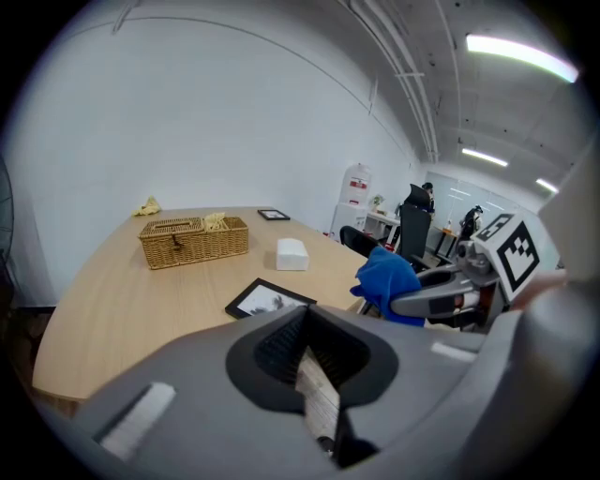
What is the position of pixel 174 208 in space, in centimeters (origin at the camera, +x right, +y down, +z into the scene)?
(-82.8, -20.0, 72.8)

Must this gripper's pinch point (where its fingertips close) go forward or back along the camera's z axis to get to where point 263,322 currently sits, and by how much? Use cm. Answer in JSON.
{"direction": "back", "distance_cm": 3.2}

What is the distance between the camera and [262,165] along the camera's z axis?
0.980m

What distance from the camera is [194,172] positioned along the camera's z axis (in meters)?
0.727

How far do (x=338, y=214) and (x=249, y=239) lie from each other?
51.88 inches

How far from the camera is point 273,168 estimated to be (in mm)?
1045

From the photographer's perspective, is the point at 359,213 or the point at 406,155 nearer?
the point at 359,213

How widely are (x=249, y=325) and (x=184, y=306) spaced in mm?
261

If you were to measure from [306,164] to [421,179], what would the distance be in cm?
521.9

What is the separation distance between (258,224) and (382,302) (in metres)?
0.672

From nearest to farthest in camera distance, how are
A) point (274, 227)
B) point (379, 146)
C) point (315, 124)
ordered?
point (274, 227), point (315, 124), point (379, 146)

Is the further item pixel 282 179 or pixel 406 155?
pixel 406 155

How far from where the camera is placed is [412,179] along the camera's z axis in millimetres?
3400

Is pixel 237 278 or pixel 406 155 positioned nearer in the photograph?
pixel 237 278

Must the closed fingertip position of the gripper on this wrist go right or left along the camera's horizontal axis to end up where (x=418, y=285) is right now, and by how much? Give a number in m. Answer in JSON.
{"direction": "right", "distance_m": 0.141}

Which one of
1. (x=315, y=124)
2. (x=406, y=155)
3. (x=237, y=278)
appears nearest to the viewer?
(x=237, y=278)

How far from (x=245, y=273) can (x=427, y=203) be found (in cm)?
156.2

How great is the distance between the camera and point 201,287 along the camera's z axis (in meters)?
0.271

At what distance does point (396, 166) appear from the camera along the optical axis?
93.75 inches

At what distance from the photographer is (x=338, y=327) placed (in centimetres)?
7.1

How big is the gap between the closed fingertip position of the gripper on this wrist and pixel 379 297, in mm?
103

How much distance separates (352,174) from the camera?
1.478 meters

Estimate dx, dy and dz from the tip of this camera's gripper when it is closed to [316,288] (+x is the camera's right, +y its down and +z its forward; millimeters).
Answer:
(29, 72, 236)

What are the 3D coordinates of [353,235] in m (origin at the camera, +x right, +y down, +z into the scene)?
(0.338, -0.022, 0.883)

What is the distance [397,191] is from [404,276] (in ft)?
11.610

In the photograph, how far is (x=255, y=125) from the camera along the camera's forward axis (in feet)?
2.688

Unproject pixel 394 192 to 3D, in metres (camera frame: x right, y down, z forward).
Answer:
(2.024, -1.020, 2.690)
